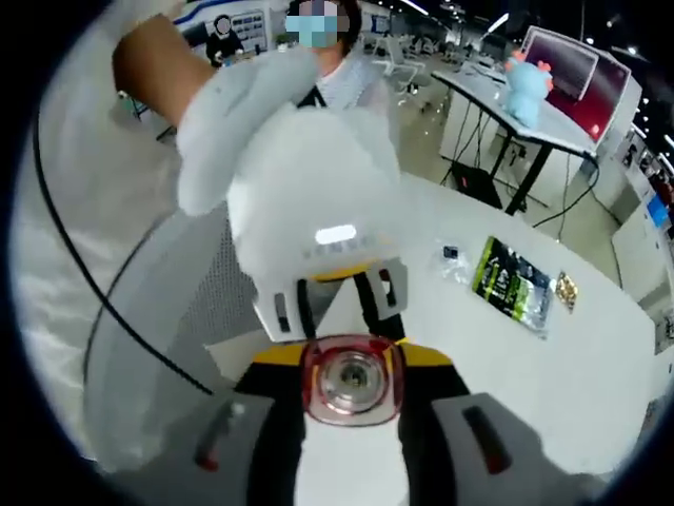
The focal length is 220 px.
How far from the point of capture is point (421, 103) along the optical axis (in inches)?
95.71

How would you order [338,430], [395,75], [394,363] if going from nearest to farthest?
1. [394,363]
2. [338,430]
3. [395,75]

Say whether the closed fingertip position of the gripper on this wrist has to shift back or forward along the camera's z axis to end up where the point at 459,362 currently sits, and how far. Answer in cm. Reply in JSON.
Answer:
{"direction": "forward", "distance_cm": 8.3}

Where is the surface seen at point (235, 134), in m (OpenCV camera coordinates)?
(-0.028, -0.027, 0.043)

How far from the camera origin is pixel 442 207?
0.34m

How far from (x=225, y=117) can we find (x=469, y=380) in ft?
0.97

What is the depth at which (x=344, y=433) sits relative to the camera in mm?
170

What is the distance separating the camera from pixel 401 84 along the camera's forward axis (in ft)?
6.50

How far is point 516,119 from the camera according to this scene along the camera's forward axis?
217 mm

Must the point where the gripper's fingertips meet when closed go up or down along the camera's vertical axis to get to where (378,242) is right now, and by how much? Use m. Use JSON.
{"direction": "up", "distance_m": 0.056}

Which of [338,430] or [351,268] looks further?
[338,430]

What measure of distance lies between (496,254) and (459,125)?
4.945ft

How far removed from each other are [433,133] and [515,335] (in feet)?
7.41

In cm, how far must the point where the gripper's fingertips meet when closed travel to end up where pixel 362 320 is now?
11.9

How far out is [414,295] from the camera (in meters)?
0.26

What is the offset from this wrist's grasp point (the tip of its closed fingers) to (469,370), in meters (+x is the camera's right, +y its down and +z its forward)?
(0.126, 0.090, 0.076)

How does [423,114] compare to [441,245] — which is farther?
[423,114]

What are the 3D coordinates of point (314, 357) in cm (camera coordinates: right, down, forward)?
(-1.6, 4.7, 8.5)

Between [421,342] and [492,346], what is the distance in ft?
0.32

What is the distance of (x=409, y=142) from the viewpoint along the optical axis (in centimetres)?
182.8

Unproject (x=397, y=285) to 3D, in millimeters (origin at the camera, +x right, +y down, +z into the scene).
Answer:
(28, 24, 135)

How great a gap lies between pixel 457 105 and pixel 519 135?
1.44 meters

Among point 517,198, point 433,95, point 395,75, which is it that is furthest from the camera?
point 433,95

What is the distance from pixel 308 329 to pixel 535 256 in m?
0.38

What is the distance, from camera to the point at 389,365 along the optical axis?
3.29 inches

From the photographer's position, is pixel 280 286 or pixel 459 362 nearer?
pixel 280 286

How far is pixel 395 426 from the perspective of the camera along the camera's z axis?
0.570 feet
